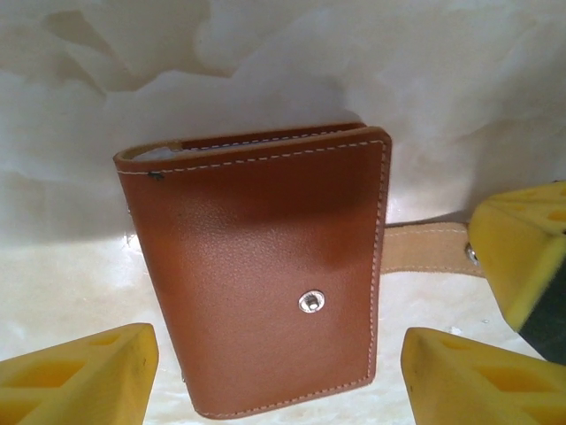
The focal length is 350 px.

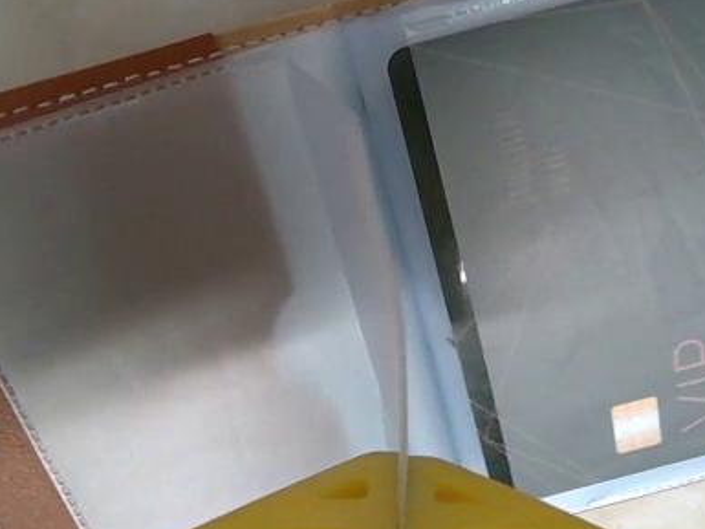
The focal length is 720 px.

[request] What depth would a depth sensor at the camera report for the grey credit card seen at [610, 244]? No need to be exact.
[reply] I'd say 112mm.
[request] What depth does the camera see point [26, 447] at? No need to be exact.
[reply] That's 133mm.
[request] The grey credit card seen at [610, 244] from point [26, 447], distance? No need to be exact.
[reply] Estimated: 107mm.
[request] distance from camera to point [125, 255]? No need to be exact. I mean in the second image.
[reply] Its depth is about 119mm.
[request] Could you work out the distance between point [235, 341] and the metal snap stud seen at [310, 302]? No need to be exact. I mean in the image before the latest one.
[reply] Looks like 28mm.
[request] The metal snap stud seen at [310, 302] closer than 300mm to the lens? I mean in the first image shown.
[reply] yes
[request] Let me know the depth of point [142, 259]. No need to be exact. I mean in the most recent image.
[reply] Depth: 119mm.
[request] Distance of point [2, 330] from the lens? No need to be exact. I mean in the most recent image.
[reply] The camera is 124mm from point [2, 330].
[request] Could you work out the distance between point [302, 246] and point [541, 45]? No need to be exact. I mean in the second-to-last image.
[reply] Straight line: 99mm.
